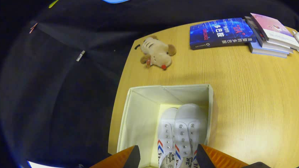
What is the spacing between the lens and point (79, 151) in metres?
0.605

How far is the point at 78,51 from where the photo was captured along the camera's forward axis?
0.809 m

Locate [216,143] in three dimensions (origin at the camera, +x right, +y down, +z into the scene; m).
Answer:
(0.182, 0.186, 0.241)

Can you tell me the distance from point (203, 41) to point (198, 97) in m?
0.290

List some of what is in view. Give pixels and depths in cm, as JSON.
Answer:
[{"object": "blue book", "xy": [220, 32], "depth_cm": 35.1}, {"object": "cream fabric storage box", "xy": [136, 112], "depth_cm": 30.1}, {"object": "small tan plush toy", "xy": [156, 53], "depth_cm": 47.6}, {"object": "light wooden table", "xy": [257, 112], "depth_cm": 20.8}]

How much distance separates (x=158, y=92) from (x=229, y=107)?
0.703ft

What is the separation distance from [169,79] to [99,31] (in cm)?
72.4

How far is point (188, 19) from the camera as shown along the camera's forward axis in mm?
578

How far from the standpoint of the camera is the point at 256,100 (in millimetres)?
225

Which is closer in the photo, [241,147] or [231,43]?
[241,147]

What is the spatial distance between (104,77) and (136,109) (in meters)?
0.748

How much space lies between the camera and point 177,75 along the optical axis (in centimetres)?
43.2

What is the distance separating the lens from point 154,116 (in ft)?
1.189

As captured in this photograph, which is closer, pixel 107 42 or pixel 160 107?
pixel 160 107

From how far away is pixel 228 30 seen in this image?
0.330m

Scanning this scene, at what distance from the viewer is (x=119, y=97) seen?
59.0 centimetres

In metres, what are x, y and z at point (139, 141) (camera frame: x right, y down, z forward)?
(-0.034, 0.182, 0.286)

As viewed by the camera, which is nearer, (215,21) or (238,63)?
(238,63)
